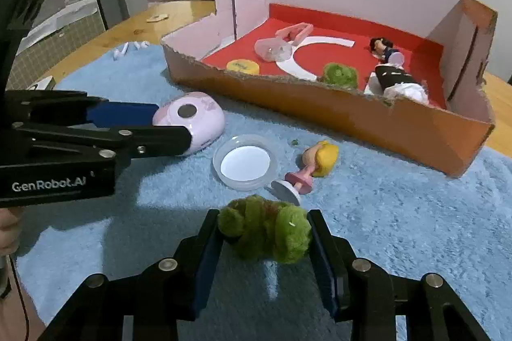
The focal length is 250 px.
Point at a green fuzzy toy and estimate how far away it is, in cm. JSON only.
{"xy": [267, 231], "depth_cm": 10.5}
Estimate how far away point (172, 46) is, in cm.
21.5
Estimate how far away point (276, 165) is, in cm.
16.0
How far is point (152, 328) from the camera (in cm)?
4.9
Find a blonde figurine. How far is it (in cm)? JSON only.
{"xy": [311, 166], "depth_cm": 14.6}
